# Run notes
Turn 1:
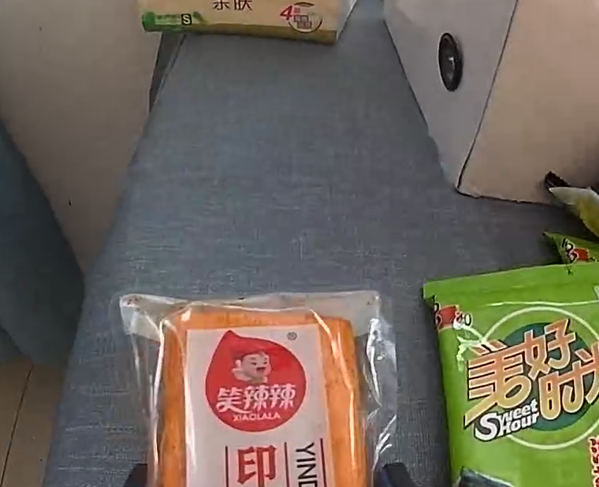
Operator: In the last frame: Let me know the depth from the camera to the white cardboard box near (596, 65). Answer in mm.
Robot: 151 mm
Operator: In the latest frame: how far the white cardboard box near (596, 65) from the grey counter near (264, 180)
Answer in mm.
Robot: 135 mm
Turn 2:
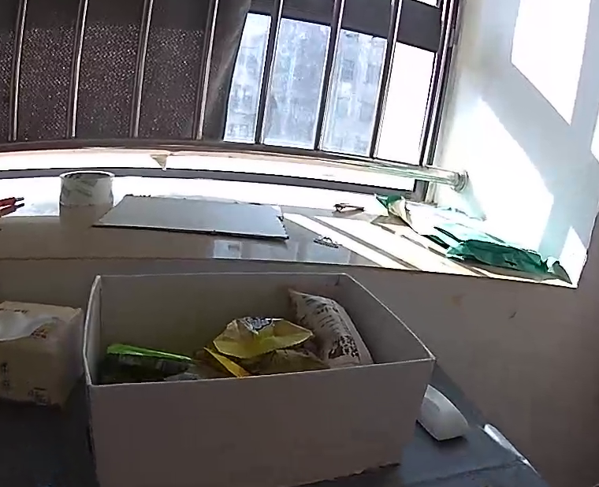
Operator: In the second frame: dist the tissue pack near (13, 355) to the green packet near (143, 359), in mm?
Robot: 139 mm
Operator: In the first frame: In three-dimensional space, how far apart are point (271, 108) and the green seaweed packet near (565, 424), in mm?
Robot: 165 mm
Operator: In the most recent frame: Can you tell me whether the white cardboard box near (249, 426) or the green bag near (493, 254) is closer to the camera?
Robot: the white cardboard box
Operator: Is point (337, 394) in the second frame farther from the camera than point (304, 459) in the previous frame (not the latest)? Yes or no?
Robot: yes
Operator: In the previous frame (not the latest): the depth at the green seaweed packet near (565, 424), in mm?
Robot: 110 mm
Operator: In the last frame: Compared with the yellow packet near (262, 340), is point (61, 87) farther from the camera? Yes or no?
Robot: yes
